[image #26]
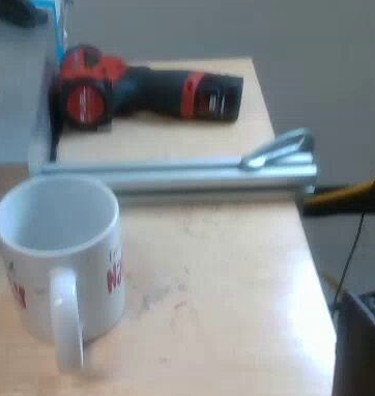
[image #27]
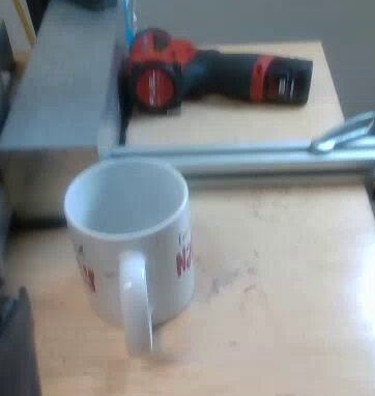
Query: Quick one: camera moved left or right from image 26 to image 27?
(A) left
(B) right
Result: A
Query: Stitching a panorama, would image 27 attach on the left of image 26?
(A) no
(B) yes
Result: B
